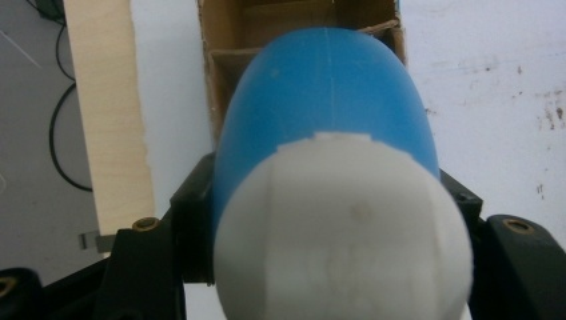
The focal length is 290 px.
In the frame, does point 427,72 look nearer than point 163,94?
Yes

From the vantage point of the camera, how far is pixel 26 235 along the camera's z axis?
1108mm

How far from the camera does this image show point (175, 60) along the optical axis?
12.59 inches

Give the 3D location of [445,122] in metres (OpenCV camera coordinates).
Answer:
(0.170, -0.040, 0.303)

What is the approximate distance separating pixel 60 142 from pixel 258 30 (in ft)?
3.633

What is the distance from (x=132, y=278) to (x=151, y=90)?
303 mm

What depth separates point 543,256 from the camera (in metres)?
0.069

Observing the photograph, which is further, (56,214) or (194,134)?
(56,214)

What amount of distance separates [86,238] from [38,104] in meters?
0.994

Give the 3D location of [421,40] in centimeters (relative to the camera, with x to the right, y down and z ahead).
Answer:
(14.3, -12.4, 29.9)

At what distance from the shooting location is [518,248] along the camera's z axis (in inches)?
2.80

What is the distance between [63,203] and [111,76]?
1014mm

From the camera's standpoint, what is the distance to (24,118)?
1.071m

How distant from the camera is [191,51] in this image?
317 mm

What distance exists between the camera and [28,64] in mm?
1056

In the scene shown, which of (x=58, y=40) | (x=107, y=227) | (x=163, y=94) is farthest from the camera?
(x=58, y=40)

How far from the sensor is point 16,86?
106.5 centimetres

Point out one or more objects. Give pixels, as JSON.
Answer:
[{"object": "bottle", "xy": [327, 126]}, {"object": "open box", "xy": [230, 40]}]
